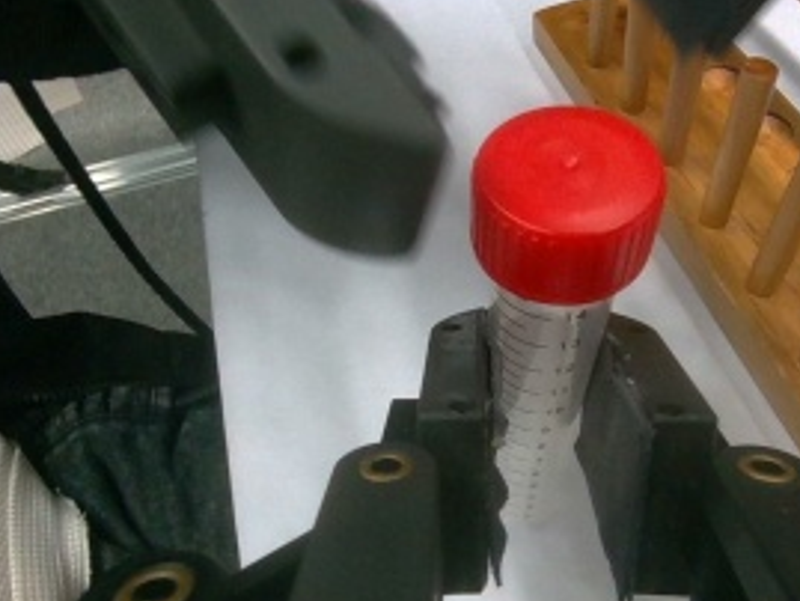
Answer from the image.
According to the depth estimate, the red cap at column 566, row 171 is 6 cm from the camera.
